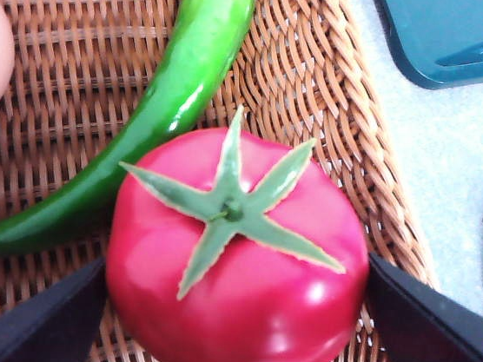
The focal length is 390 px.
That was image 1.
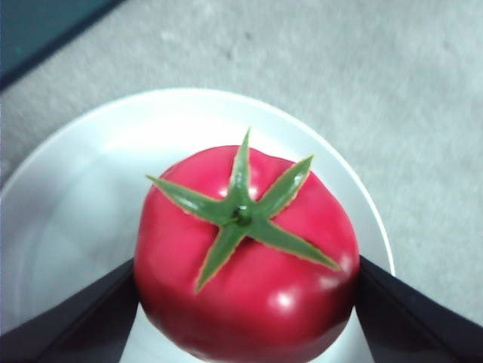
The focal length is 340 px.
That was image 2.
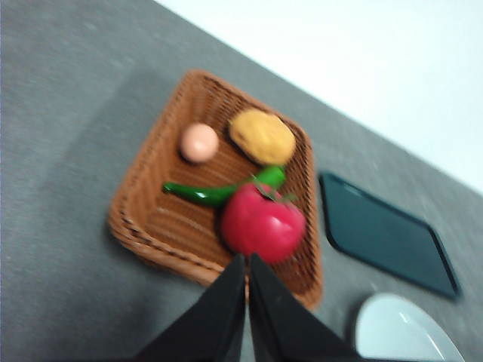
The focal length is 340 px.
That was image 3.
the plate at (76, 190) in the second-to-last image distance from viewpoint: 17 centimeters
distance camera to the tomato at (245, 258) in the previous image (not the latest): 9 centimeters
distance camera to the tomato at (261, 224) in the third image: 30 centimeters
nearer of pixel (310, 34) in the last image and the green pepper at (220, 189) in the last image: The green pepper at (220, 189) in the last image
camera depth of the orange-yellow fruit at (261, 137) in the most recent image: 42 centimeters
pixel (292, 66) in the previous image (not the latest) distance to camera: 24 centimeters
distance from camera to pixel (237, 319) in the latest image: 10 centimeters
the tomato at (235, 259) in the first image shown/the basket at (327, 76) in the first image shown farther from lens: The basket
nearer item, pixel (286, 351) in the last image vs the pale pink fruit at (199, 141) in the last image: Pixel (286, 351) in the last image
